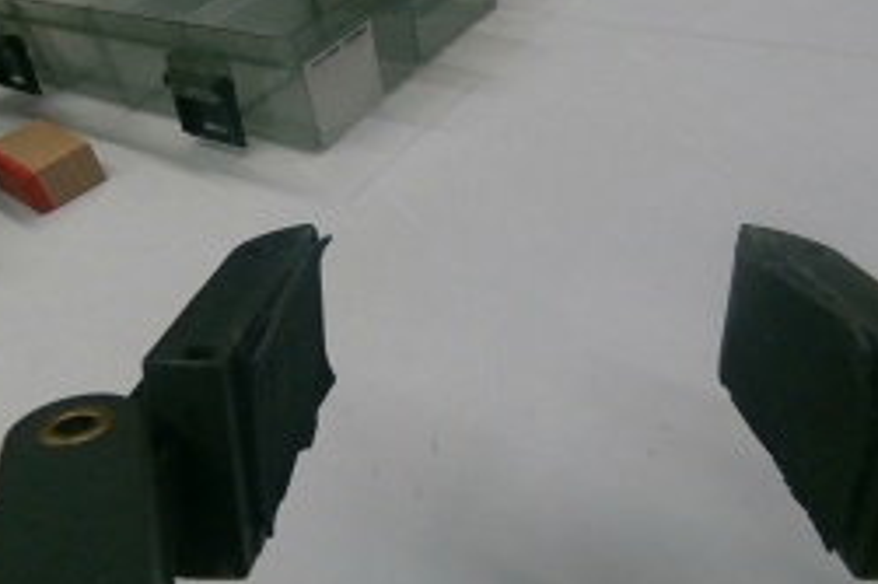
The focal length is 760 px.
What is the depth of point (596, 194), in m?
0.218
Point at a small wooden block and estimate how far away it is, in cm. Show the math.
Position in the image: (47, 169)
Opposite edges: (0, 188), (86, 140)
Span in pixels = √((86 − 0)² + (188 − 140)²) = 98 px
Physical span ≈ 3.3 cm
Depth = focal length × physical span / span in pixels = 760 × 3.3 / 98 = 25.6 cm
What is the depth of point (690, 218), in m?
0.206
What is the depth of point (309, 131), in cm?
24.7
